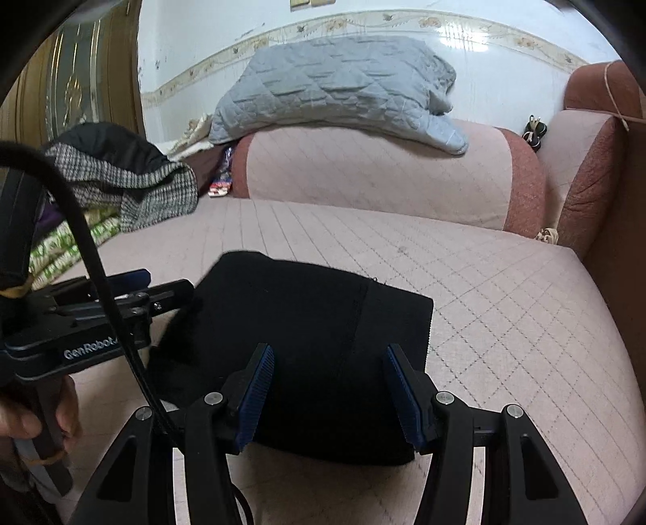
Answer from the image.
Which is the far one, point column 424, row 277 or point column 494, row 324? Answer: Point column 424, row 277
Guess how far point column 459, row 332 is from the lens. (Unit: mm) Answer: 216 mm
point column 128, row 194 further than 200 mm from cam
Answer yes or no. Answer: Yes
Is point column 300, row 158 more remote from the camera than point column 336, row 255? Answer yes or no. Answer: Yes
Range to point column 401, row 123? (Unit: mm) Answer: 381 mm
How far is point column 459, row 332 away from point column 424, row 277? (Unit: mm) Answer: 81 mm
